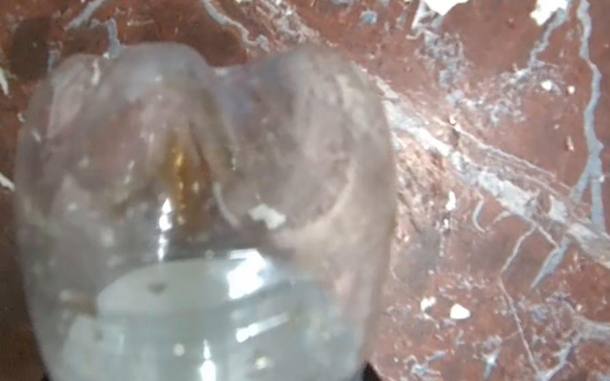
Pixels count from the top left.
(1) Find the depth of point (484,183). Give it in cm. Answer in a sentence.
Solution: Point (484,183) appears at a camera distance of 12.9 centimetres.
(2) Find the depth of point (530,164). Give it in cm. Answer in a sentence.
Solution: Point (530,164) appears at a camera distance of 13.0 centimetres.
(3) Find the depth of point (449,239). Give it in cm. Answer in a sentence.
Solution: Point (449,239) appears at a camera distance of 13.0 centimetres.
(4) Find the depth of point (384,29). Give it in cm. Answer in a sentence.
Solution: Point (384,29) appears at a camera distance of 11.4 centimetres.
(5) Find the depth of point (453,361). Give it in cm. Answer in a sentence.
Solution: Point (453,361) appears at a camera distance of 13.8 centimetres.
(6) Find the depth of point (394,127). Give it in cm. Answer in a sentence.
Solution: Point (394,127) appears at a camera distance of 12.0 centimetres.
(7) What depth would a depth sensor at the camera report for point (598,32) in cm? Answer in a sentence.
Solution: The camera is separated from point (598,32) by 12.7 centimetres.
